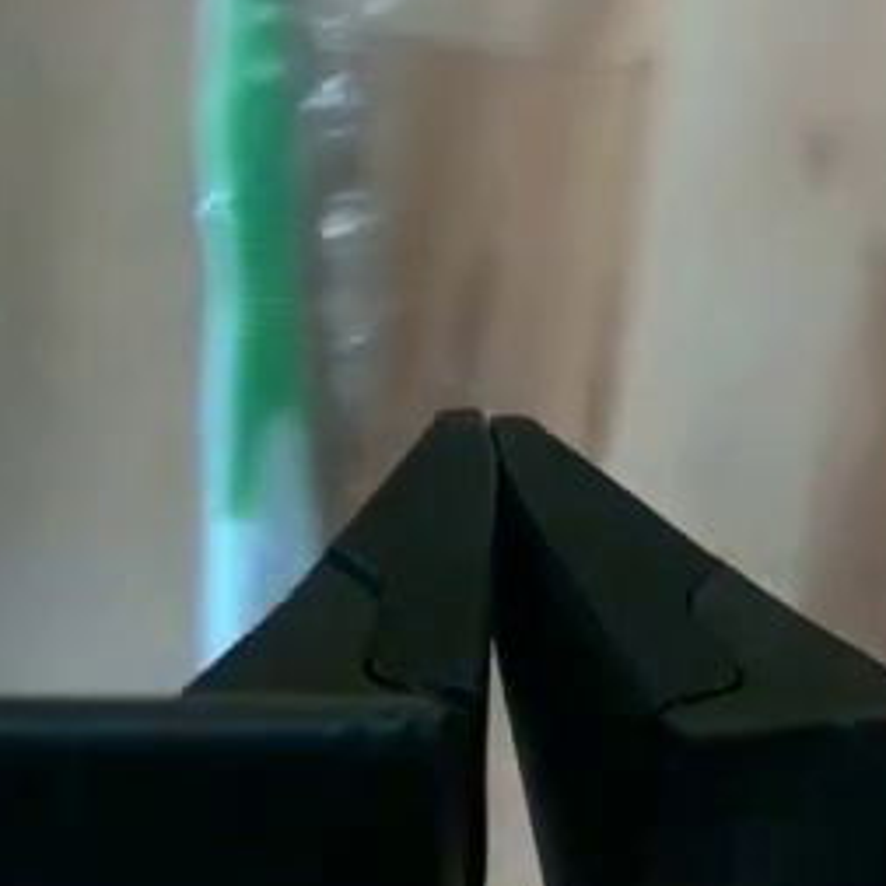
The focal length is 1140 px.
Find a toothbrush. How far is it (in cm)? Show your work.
Pixel: (257, 450)
Edge pixels: (201, 154), (292, 153)
Size in pixels = √((292 - 201)² + (154 - 153)²) = 91 px
True size ≈ 1.0 cm
Distance from the camera = focal length · true size / size in pixels = 1140 · 1.0 / 91 = 12.5 cm
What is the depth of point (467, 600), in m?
0.07
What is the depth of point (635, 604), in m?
0.07
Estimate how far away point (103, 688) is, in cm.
13.1
